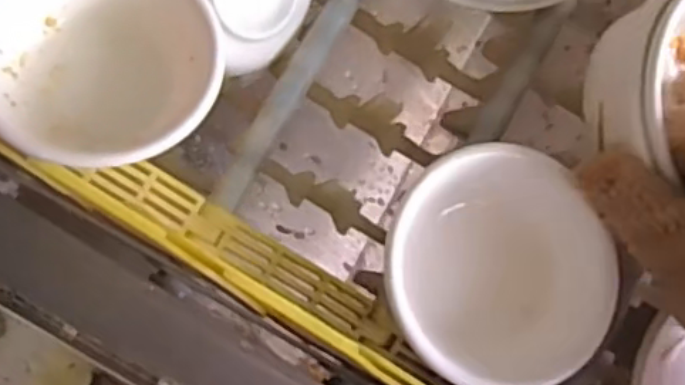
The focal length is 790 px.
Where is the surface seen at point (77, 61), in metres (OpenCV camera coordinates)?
(-0.131, -0.065, 0.378)

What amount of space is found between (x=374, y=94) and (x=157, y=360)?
226mm

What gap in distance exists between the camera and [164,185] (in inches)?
15.60

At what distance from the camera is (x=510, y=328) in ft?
1.304

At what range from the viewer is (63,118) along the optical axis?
1.182ft

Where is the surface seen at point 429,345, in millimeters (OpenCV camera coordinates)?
(39, 69, 366)

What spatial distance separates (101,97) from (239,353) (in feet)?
0.462

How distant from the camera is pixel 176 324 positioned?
0.375m

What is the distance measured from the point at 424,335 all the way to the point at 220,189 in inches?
4.87

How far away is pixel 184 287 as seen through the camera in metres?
0.385

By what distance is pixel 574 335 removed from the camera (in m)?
0.395

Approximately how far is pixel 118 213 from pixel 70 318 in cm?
5.4

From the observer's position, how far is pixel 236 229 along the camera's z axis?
399 millimetres

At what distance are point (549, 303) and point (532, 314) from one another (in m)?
0.010

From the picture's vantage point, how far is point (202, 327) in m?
0.377

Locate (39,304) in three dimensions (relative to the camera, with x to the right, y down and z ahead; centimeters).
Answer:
(-14.2, 5.3, 35.8)

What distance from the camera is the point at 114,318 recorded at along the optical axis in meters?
0.368

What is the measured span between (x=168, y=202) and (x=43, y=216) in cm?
6.2
